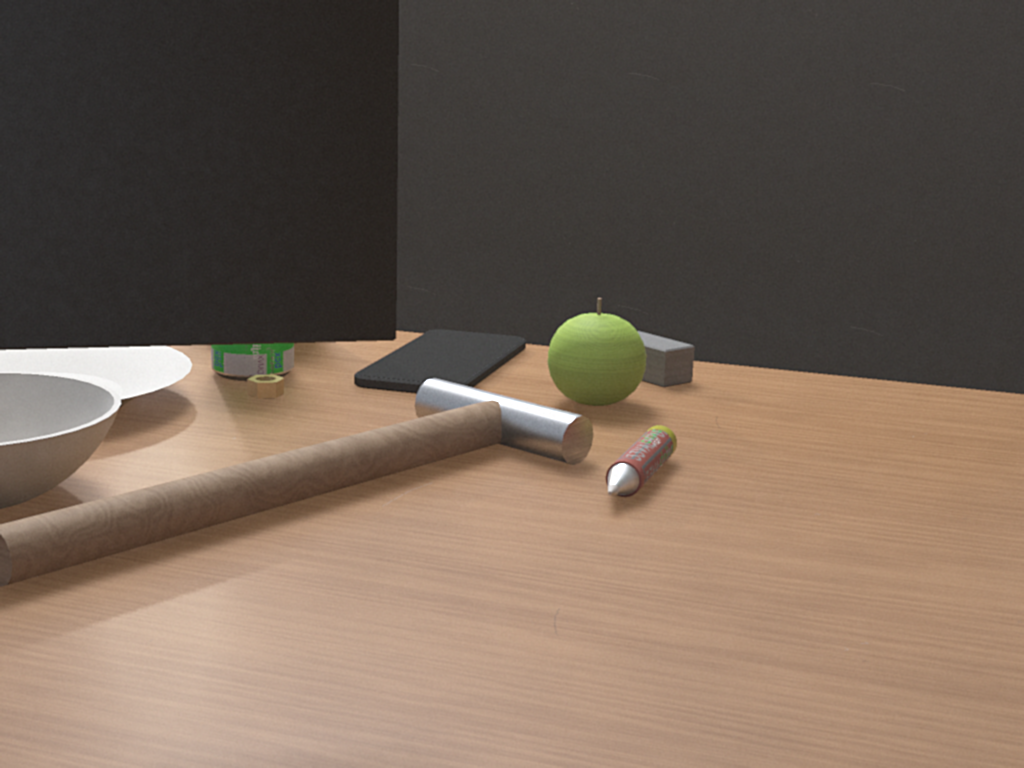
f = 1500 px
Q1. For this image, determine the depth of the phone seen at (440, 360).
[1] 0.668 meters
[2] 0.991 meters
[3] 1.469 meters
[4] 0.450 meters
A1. [2] 0.991 meters

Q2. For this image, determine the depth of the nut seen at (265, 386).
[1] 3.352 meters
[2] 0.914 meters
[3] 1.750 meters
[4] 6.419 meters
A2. [2] 0.914 meters

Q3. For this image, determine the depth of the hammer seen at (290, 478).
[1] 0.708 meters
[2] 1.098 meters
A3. [1] 0.708 meters

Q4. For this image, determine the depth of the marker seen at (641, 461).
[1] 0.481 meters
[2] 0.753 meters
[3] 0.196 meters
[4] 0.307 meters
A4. [2] 0.753 meters

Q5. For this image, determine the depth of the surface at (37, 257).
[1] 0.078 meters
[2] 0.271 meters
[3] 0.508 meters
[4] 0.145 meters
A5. [3] 0.508 meters

